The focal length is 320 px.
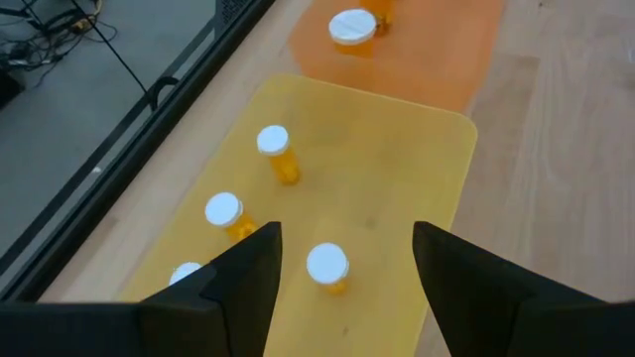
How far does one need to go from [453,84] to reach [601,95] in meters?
0.137

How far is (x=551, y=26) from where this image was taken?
36.2 cm

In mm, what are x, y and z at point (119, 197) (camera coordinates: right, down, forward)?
(-208, 17, 330)

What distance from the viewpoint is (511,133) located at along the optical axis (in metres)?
0.304

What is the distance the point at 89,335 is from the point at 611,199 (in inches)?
13.74

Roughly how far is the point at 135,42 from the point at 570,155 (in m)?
2.216

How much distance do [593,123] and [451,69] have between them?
0.141 m

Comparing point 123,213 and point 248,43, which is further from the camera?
point 248,43

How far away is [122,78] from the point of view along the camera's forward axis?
173.8 centimetres

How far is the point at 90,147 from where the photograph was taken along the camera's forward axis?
5.037 feet

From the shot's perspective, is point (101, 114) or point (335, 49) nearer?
point (335, 49)

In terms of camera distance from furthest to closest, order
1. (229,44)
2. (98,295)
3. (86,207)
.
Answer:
(229,44) > (86,207) > (98,295)

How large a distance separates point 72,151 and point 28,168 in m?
0.220

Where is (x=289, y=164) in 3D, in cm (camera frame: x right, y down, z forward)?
(-2.7, -1.5, 28.6)

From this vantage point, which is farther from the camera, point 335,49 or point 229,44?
point 229,44

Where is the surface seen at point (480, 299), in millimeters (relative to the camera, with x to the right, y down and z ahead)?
(35, 26, 69)

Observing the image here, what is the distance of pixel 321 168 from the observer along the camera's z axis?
31.4 cm

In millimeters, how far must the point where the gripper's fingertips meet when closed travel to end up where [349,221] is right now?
176

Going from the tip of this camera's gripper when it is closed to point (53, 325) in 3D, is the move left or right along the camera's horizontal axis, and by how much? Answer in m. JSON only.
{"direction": "left", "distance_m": 0.040}

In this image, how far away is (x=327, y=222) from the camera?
0.286 m

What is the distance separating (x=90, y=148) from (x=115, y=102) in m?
0.285

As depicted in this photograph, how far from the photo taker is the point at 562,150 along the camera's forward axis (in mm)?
289

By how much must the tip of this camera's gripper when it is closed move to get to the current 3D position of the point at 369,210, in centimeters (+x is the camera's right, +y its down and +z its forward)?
(3.4, 0.7, 17.7)

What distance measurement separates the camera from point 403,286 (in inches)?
9.95

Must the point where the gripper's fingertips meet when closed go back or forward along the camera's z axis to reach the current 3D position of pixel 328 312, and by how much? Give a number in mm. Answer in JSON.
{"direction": "forward", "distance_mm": 141}

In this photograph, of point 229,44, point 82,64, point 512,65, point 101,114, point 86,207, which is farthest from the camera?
point 82,64

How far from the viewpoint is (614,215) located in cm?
25.6
